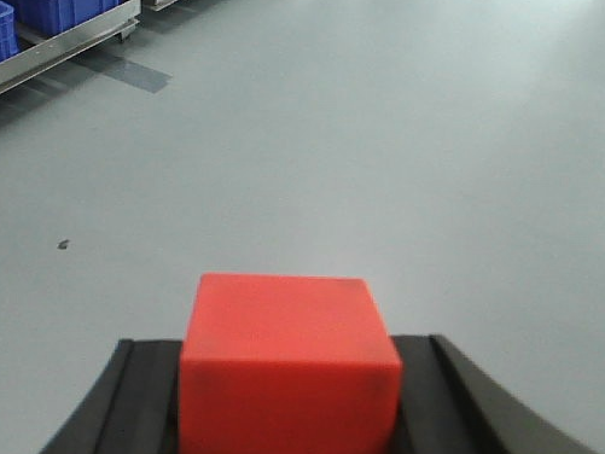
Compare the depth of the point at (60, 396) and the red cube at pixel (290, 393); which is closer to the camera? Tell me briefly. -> Should be the red cube at pixel (290, 393).
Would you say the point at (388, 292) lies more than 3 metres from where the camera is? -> nope
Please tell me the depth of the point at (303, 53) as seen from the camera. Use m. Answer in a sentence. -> The point at (303, 53) sits about 2.3 metres away.
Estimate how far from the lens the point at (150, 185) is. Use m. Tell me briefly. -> Somewhere near 1.7 metres.
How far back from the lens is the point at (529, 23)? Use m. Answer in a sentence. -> It's about 2.5 metres away.
